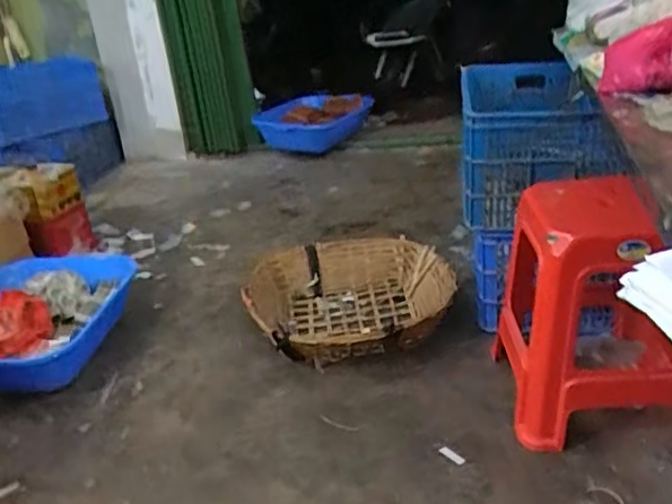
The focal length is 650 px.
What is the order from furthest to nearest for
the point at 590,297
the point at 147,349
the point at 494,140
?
the point at 147,349, the point at 590,297, the point at 494,140

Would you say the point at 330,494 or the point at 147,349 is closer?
the point at 330,494

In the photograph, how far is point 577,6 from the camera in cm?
177.3

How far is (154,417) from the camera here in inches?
66.40

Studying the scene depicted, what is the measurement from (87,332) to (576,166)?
1.402 metres

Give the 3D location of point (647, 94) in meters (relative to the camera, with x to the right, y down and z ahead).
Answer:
(0.557, -0.282, 1.184)

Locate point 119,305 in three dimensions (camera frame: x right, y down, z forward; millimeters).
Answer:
(-697, 172, 2065)

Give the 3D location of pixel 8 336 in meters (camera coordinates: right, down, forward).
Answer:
(-0.910, 0.234, 1.774)

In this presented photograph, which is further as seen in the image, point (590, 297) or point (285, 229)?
point (285, 229)

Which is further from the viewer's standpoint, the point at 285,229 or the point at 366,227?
the point at 285,229

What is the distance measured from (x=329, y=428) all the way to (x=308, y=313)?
0.508 m

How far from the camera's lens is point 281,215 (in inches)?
114.83

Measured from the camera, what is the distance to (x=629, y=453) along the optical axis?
4.549 ft

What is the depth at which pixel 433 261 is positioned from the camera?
2016 millimetres

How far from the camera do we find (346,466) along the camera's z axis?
4.650ft

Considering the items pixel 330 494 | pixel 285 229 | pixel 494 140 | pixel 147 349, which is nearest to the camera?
pixel 330 494

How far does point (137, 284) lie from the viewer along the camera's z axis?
2.301 meters

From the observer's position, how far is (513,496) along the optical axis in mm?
1326

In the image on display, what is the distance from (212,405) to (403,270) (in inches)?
29.06

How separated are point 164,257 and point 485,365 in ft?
4.776

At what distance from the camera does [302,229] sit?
2.769 meters

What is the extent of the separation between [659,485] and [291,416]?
804 millimetres

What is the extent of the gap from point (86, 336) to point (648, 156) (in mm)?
1530
